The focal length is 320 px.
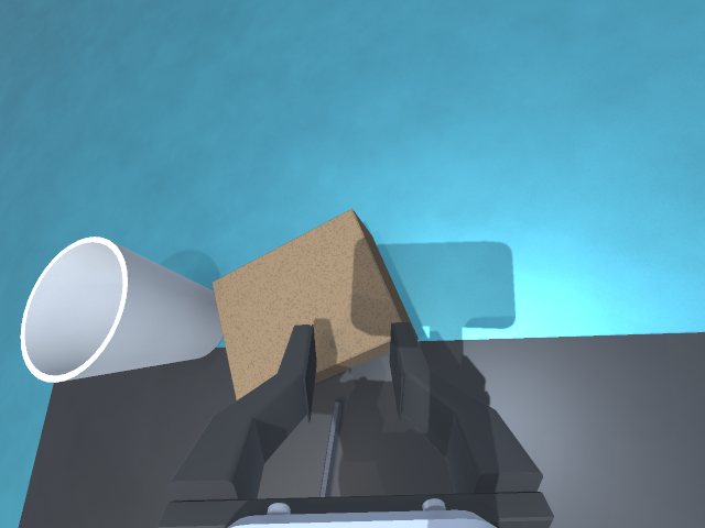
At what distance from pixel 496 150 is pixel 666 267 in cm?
10.5

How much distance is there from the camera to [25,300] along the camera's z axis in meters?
0.30

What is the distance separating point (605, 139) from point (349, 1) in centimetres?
23.3

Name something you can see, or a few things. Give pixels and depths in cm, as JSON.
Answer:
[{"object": "cup", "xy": [89, 308], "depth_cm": 19.0}, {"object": "box", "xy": [310, 292], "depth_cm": 16.1}]

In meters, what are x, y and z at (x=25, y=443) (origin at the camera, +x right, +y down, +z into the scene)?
(-0.257, 0.142, 0.252)

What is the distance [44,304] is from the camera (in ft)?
0.56

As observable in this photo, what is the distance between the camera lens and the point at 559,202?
0.581 feet

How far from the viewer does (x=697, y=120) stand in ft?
0.55

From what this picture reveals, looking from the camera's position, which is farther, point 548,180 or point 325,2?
point 325,2

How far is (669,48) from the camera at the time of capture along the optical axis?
7.13 inches

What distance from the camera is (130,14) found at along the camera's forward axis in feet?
1.29

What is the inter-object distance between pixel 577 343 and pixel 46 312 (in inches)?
10.80

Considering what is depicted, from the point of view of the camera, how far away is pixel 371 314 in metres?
0.15

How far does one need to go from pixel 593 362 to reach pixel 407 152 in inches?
6.23

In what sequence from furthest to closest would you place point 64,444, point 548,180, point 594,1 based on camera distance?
1. point 64,444
2. point 594,1
3. point 548,180

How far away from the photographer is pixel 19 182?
0.37m

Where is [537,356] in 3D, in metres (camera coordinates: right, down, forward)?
(0.092, 0.046, 0.159)

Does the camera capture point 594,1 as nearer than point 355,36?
Yes
